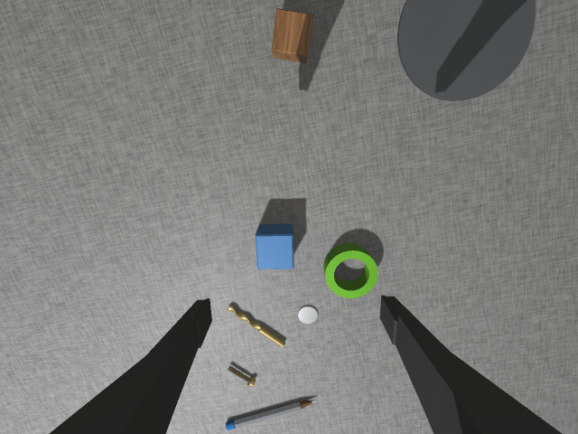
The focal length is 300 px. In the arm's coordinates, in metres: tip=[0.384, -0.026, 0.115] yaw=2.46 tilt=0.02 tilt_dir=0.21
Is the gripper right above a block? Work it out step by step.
Block: at (275, 246)
Going straight down, the gripper lands at: (295, 226)
Gap right in the image ≈ -0.017 m
Gap up in the image ≈ -0.007 m
Image right, in the arm's axes = (cos(yaw), sin(yaw)) = (cos(2.46), sin(2.46)) = (-0.777, 0.630)
Image up, in the arm's axes = (-sin(yaw), cos(yaw)) = (-0.630, -0.777)
Move = gap right × image right + gap up × image up = -0.017 × (-0.777, 0.630) + (-0.007) × (-0.630, -0.777) = (0.018, -0.005) m
Goal = tip + move = (0.384, -0.026) + (0.018, -0.005) = (0.402, -0.031) m
Distance to move = √(0.018² + (-0.005)²) = 0.019 m
Lined up (within 0.02 m)? 0.019 < 0.02, so yes
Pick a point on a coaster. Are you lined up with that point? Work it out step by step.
Coaster: at (463, 44)
Going straight down, the gripper lands at: (295, 226)
Gap right in the image ≈ 0.133 m
Gap up in the image ≈ 0.147 m
Image right, in the arm's axes = (cos(yaw), sin(yaw)) = (cos(2.46), sin(2.46)) = (-0.777, 0.630)
Image up, in the arm's axes = (-sin(yaw), cos(yaw)) = (-0.630, -0.777)
Move = gap right × image right + gap up × image up = 0.133 × (-0.777, 0.630) + 0.147 × (-0.630, -0.777) = (-0.196, -0.030) m
Goal = tip + move = (0.384, -0.026) + (-0.196, -0.030) = (0.188, -0.056) m
Distance to move = √((-0.196)² + (-0.030)²) = 0.198 m
Lined up (within 0.02 m)? 0.198 ≥ 0.02, so no
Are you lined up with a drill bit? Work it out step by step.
Drill bit: at (258, 327)
Going straight down, the gripper lands at: (295, 226)
Gap right in the image ≈ -0.039 m
Gap up in the image ≈ -0.106 m
Image right, in the arm's axes = (cos(yaw), sin(yaw)) = (cos(2.46), sin(2.46)) = (-0.777, 0.630)
Image up, in the arm's axes = (-sin(yaw), cos(yaw)) = (-0.630, -0.777)
Move = gap right × image right + gap up × image up = -0.039 × (-0.777, 0.630) + (-0.106) × (-0.630, -0.777) = (0.097, 0.058) m
Goal = tip + move = (0.384, -0.026) + (0.097, 0.058) = (0.481, 0.032) m
Distance to move = √(0.097² + 0.058²) = 0.113 m
Lined up (within 0.02 m)? 0.113 ≥ 0.02, so no
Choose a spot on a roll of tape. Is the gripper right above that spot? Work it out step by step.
Roll of tape: at (356, 284)
Going straight down, the gripper lands at: (295, 226)
Gap right in the image ≈ 0.057 m
Gap up in the image ≈ -0.056 m
Image right, in the arm's axes = (cos(yaw), sin(yaw)) = (cos(2.46), sin(2.46)) = (-0.777, 0.630)
Image up, in the arm's axes = (-sin(yaw), cos(yaw)) = (-0.630, -0.777)
Move = gap right × image right + gap up × image up = 0.057 × (-0.777, 0.630) + (-0.056) × (-0.630, -0.777) = (-0.009, 0.079) m
Goal = tip + move = (0.384, -0.026) + (-0.009, 0.079) = (0.375, 0.053) m
Distance to move = √((-0.009)² + 0.079²) = 0.080 m
Lined up (within 0.02 m)? 0.080 ≥ 0.02, so no
